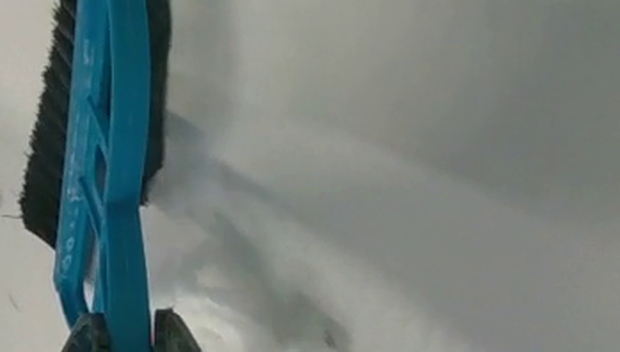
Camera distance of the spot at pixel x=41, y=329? Estimated at 23.1 cm.
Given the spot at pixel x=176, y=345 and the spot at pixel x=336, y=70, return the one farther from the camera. The spot at pixel x=336, y=70 is farther.
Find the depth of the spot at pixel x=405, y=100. 15.1 cm or so.
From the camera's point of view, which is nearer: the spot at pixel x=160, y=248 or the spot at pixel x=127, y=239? That's the spot at pixel x=127, y=239.
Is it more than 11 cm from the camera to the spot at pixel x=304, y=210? yep
